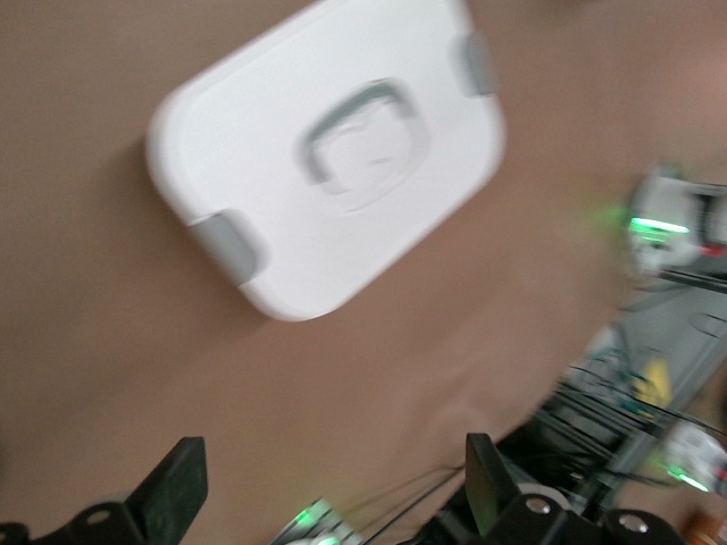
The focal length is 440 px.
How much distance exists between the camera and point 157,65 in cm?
45.0

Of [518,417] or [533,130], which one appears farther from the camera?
[518,417]

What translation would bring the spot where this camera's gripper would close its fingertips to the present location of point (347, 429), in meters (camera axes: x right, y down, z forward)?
(-0.021, 0.180, 0.534)

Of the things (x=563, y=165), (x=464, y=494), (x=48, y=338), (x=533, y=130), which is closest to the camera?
(x=48, y=338)

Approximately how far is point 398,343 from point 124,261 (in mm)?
408

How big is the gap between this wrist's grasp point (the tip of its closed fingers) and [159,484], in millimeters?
65

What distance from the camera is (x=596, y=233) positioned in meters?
0.911

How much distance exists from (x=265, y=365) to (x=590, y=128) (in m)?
0.720

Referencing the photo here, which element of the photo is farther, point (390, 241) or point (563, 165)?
point (563, 165)

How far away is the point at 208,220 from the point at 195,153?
54mm

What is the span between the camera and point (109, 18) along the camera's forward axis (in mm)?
422

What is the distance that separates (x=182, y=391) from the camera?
549 mm

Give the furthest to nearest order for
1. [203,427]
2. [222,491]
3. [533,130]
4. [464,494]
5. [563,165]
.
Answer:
1. [464,494]
2. [563,165]
3. [533,130]
4. [222,491]
5. [203,427]

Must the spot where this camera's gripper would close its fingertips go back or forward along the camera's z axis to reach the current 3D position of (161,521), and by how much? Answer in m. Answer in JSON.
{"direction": "back", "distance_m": 0.046}

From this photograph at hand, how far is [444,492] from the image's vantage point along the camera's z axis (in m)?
0.865

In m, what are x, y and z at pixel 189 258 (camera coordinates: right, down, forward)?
(-0.208, -0.022, 0.514)

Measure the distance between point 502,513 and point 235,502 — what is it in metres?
0.624

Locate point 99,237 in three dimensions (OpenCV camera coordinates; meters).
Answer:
(-0.283, -0.042, 0.462)

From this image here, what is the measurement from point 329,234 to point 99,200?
9.76 inches

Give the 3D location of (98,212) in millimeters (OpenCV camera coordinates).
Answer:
(-281, -67, 456)

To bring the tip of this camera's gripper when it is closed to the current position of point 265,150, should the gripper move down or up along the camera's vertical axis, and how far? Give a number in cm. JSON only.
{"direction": "up", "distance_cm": 17.0}

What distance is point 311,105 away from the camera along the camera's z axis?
38.1cm

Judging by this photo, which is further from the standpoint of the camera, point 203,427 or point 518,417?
point 518,417

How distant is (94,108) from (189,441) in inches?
16.61

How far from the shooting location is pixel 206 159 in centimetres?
35.1

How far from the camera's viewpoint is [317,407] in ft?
2.163

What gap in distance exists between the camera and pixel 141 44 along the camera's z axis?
0.440 m
